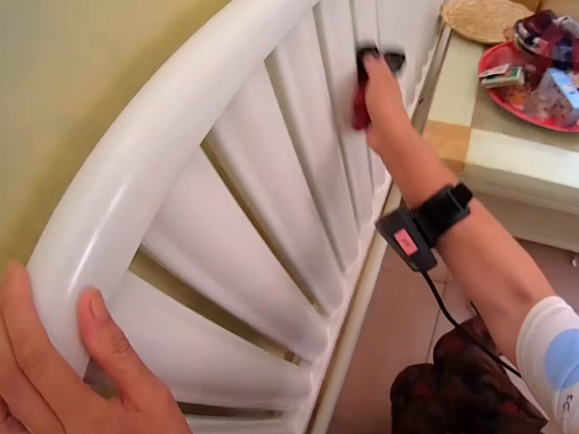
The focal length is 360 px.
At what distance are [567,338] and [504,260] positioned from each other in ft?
0.316

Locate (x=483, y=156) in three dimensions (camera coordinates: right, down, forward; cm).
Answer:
(36.2, -11.8, 60.4)

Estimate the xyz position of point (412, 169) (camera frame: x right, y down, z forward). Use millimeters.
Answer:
(119, -47, 334)

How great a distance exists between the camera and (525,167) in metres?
0.560

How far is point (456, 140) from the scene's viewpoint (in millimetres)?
651

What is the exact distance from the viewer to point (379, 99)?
0.358 metres

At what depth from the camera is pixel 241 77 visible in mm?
207

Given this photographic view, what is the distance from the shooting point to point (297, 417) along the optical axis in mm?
497

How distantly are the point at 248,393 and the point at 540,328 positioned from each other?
0.972 ft

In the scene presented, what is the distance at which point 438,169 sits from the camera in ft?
1.061

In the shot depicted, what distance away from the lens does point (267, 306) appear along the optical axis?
358 millimetres

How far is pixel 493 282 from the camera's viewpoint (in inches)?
11.19

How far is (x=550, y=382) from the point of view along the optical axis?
0.196 meters

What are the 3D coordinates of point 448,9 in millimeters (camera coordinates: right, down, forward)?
(445, -647, 890)
